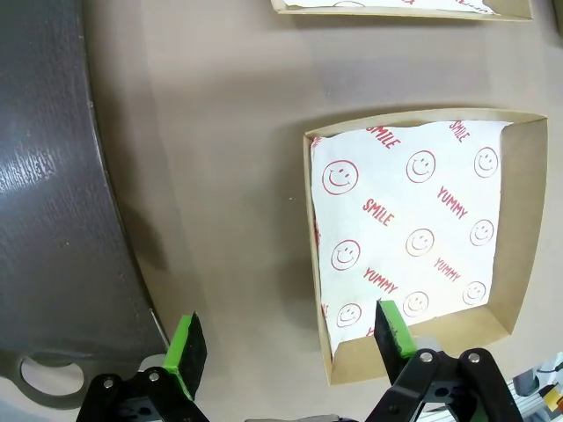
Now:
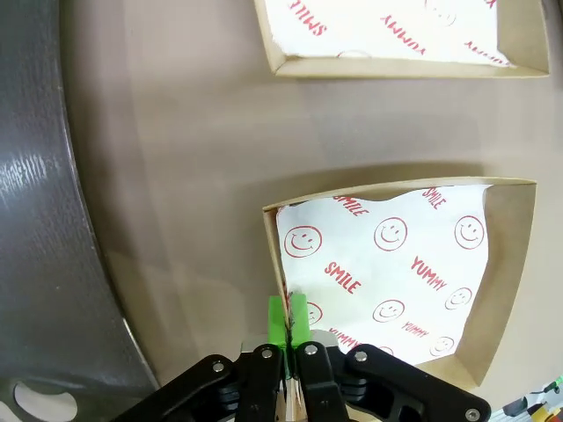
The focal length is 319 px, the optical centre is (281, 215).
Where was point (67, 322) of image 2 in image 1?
[75, 281]
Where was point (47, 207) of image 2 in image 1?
[59, 161]
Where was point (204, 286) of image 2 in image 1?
[213, 231]
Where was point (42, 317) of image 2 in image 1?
[50, 280]
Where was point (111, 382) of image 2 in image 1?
[119, 347]
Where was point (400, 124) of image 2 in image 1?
[396, 67]
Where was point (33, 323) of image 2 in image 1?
[41, 288]
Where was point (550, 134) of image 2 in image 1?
[543, 83]
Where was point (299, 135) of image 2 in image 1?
[302, 78]
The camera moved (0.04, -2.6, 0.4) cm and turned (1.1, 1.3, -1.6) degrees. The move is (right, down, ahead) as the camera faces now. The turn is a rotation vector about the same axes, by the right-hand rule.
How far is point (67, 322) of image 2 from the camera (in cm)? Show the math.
Same point in image 1: (75, 281)
Lens distortion: too large to triangulate
Depth by eye: about 16.1 cm
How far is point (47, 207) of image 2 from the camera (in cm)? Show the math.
Same point in image 1: (59, 161)
Lens distortion: too large to triangulate
Depth by eye: about 13.6 cm
